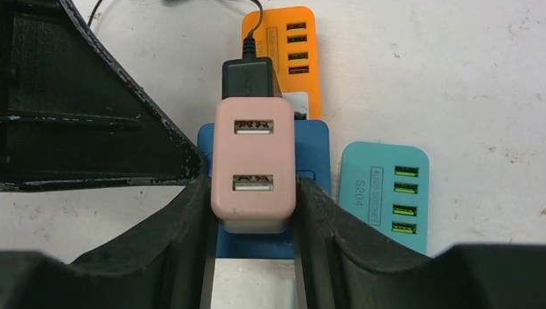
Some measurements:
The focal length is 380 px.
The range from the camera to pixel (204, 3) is 29 cm.
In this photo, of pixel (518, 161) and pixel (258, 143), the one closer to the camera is pixel (258, 143).
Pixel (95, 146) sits 14 cm from the camera.
